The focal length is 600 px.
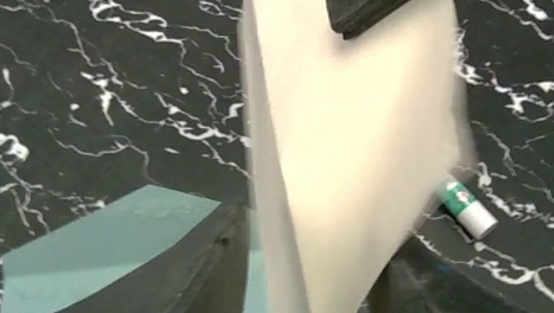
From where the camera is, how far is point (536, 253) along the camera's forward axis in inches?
16.89

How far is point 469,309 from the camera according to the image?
0.082 meters

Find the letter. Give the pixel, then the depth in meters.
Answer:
(348, 111), 0.139 meters

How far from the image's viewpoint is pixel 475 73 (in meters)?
0.516

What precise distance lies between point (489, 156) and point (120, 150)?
0.294m

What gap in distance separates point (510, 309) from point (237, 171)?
1.292 feet

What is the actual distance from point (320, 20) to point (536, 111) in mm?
400

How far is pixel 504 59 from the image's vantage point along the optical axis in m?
0.523

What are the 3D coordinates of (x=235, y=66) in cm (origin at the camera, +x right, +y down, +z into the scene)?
(-3.5, -7.9, 52.7)

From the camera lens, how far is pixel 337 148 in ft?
0.456

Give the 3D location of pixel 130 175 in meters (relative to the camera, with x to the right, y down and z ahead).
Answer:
(-0.113, 0.015, 0.474)

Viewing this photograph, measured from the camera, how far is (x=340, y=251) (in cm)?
13.5

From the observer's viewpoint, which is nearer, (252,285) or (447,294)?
(447,294)

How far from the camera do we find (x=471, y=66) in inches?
20.46

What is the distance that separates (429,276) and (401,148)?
0.041 metres

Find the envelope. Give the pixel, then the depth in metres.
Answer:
[110,249], 0.420 metres

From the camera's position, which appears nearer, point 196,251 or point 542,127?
point 196,251

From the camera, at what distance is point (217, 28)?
55.0 centimetres

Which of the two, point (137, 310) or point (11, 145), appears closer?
point (137, 310)
